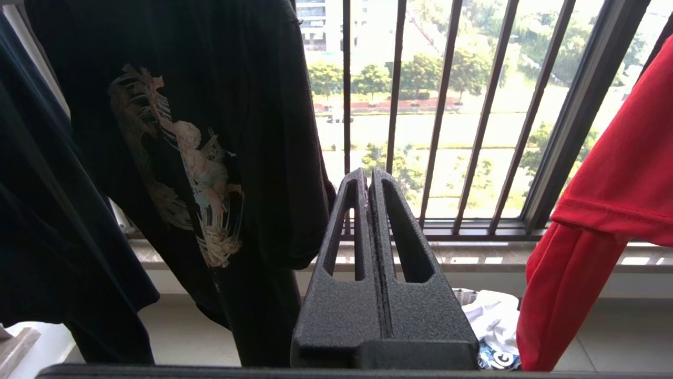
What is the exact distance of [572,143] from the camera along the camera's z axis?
3.360 feet

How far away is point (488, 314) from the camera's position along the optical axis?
3.100 feet

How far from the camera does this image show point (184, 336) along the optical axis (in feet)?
4.222

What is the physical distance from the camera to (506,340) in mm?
892

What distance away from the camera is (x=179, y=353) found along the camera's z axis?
4.075 feet

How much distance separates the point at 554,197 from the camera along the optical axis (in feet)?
3.708
